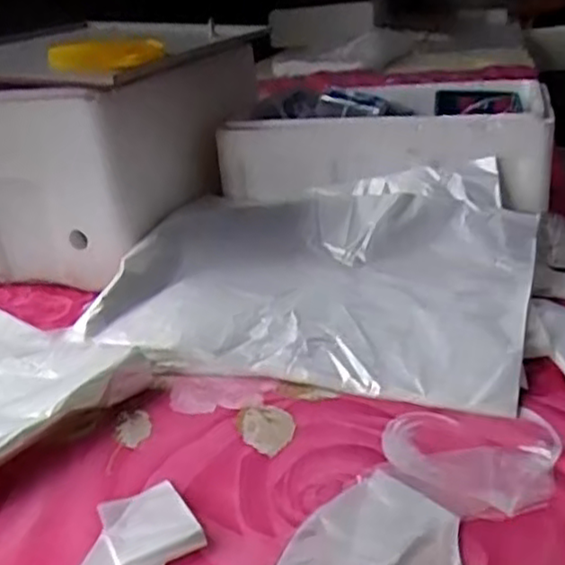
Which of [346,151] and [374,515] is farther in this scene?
[346,151]

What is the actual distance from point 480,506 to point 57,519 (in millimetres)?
287

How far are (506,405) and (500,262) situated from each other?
0.688ft

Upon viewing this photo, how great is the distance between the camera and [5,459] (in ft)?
1.696

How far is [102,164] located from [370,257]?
298 millimetres

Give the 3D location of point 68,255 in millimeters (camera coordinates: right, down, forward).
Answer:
(-239, -30, 787)

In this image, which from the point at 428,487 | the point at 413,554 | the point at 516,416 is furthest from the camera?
the point at 516,416

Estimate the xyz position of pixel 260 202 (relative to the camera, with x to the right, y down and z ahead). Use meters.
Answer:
(-0.027, -0.098, 0.865)

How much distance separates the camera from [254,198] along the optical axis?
86.1cm

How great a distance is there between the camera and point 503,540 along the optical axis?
446 mm

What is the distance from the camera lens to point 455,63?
2.164 metres

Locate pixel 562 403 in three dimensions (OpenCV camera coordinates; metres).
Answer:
(0.220, 0.095, 0.562)

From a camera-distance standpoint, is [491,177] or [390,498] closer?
[390,498]

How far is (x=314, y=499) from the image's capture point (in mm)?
490

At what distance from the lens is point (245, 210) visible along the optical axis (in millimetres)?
812

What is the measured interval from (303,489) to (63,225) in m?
0.425

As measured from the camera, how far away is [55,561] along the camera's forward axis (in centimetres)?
45.2

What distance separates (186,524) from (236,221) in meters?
0.399

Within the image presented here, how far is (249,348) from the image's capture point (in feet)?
2.080

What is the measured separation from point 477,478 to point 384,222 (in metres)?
0.349

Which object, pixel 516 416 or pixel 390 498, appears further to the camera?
pixel 516 416

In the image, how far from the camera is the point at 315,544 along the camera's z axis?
0.449m

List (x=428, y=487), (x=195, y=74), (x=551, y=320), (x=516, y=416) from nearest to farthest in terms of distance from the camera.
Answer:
(x=428, y=487), (x=516, y=416), (x=551, y=320), (x=195, y=74)
